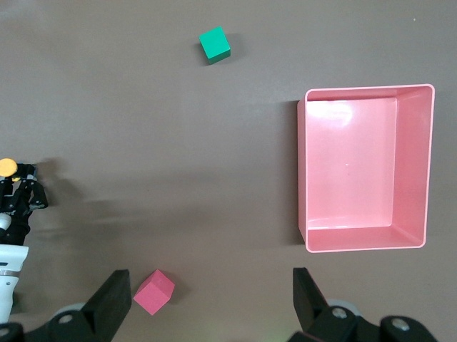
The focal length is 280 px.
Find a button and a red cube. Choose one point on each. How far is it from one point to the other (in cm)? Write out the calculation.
Button: at (8, 167), depth ≈ 52.3 cm
Red cube: at (153, 291), depth ≈ 61.3 cm
Offset in the image plane ≈ 37.5 cm
Depth offset = 61.3 − 52.3 = 9.0 cm
Distance = √(offset in the image plane² + depth offset²) = √(37.5² + 9.0²) = 38.6 cm
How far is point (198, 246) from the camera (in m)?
0.66
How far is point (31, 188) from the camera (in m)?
0.55
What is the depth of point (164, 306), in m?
0.69
